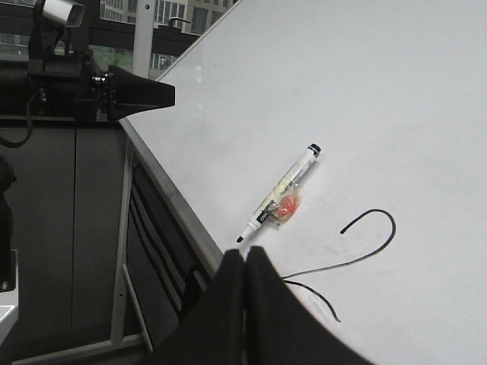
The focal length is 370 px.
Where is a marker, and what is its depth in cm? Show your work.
Position in the image: (307, 159)
Endpoints: (237, 242), (317, 146)
Apparent span = √((317 - 237)² + (242 - 146)²) = 125 px
Physical span ≈ 13.9 cm
Distance from the camera = focal length × physical span / apparent span = 370 × 13.9 / 125 = 41.1 cm
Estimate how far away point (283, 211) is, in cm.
40.2
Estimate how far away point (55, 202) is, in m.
0.983
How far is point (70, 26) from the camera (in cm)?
35.5
